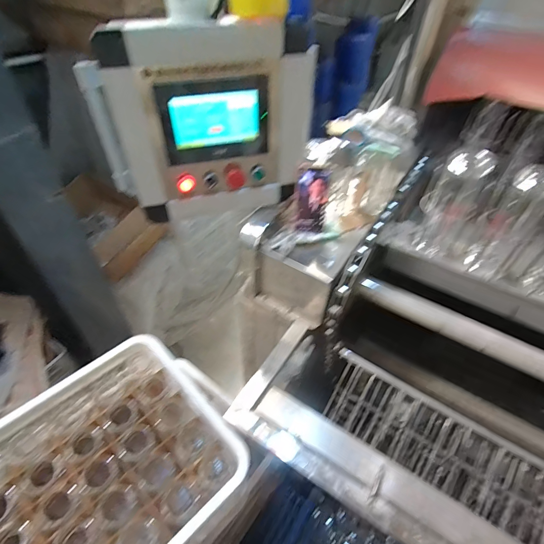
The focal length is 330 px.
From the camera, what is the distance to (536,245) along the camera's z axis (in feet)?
2.015

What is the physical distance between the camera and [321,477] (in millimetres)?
590

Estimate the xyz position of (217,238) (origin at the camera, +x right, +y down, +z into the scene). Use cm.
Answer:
(-32.8, -20.1, 197.0)

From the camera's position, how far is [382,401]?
0.839m

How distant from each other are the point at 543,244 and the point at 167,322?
5.426 feet

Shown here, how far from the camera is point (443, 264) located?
71.1cm

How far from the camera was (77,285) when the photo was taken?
1.471 metres

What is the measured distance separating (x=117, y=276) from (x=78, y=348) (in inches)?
13.95

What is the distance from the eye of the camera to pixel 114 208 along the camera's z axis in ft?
5.992

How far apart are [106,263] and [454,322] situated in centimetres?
135.3

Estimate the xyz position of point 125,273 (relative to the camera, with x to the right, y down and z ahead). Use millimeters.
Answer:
(-675, 6, 1515)

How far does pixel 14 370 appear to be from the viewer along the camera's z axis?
1342mm

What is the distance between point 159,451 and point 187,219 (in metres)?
1.192

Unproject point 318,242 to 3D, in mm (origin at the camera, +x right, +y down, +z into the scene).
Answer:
(111, -70, 782)

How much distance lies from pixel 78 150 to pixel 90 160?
6.5 cm

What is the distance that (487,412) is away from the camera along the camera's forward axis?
3.537 feet

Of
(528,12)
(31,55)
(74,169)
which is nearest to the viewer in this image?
(528,12)

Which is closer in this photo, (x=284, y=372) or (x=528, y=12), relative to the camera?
(x=284, y=372)

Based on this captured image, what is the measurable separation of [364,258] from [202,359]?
1454 mm

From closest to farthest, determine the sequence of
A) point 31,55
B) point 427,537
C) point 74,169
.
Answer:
point 427,537 < point 31,55 < point 74,169

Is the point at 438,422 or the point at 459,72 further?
the point at 459,72

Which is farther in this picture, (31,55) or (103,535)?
(31,55)

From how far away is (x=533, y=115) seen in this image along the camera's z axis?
83.5 cm
